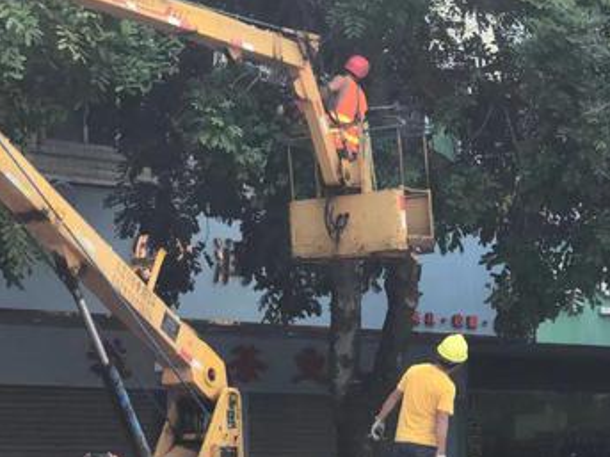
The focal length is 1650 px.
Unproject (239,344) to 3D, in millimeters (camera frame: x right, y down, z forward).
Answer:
(-708, 1241, 17750)

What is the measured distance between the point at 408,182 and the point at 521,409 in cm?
835

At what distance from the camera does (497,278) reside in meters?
14.5

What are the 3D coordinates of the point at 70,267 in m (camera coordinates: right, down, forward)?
(-1.49, 0.25, 10.40)

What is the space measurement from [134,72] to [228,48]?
78cm

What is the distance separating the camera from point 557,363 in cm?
2152

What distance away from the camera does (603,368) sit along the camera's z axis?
21943 millimetres

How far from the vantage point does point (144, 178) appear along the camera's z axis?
1532cm

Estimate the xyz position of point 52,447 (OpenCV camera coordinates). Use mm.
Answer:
(-2568, 2223, 16772)

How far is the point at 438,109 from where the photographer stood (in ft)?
46.2

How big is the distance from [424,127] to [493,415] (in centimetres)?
775

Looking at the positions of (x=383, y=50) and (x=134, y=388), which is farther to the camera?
(x=134, y=388)

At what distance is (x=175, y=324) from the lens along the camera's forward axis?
10.9 metres

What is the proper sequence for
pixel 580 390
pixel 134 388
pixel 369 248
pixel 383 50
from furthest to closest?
pixel 580 390 → pixel 134 388 → pixel 383 50 → pixel 369 248

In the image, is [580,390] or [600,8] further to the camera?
[580,390]

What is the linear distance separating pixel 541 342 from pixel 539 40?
6170 mm

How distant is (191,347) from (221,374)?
33cm

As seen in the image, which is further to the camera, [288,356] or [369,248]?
[288,356]

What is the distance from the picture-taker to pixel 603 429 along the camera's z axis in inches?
867

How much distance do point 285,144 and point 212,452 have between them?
3.40m

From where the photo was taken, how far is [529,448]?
21.3 meters

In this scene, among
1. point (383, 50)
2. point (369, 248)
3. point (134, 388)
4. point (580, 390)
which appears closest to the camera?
point (369, 248)

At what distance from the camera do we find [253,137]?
1316cm
